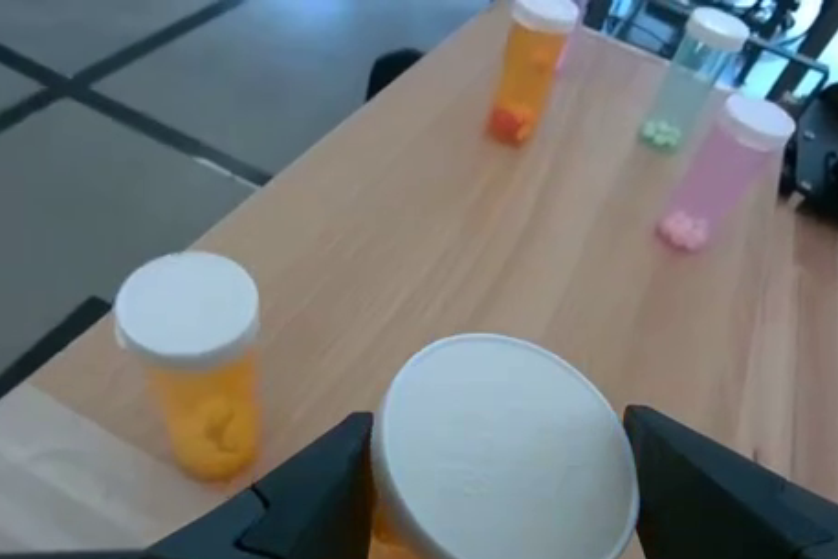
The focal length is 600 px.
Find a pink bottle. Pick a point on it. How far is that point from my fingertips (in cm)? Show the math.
Where the fingertips would meet: at (495, 439), depth ≈ 11.0 cm
Pink bottle: at (754, 127), depth ≈ 21.2 cm
Forward = object depth − fingertip depth = 21.2 − 11.0 = 10.2 cm
Right of the fingertips ≈ 10.3 cm
Down from the fingertips ≈ -9.4 cm
Distance = √(forward² + right² + down²) = √(10.2² + 10.3² + (-9.4)²) = 17.3 cm
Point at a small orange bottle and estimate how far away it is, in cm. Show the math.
Pixel: (518, 79)
Edges: (502, 64), (554, 75)
Span in the image = √((554 − 502)² + (75 − 64)²) = 53 px
Real span ≈ 2.3 cm
Distance = focal length × real span / span in the image = 600 × 2.3 / 53 = 26.0 cm
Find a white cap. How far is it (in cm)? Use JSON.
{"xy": [505, 482], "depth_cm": 9.2}
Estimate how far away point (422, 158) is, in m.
0.26
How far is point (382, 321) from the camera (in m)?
0.20
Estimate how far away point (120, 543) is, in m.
0.14
